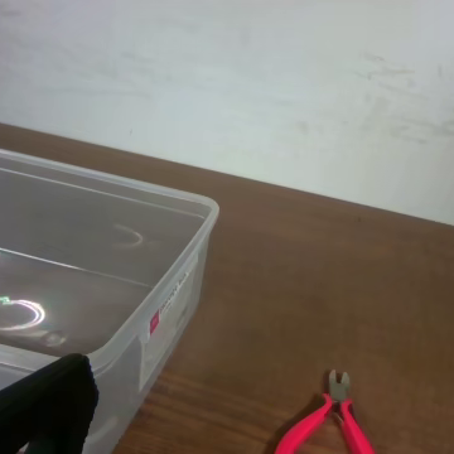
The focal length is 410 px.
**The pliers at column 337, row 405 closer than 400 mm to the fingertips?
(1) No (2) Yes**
(2)

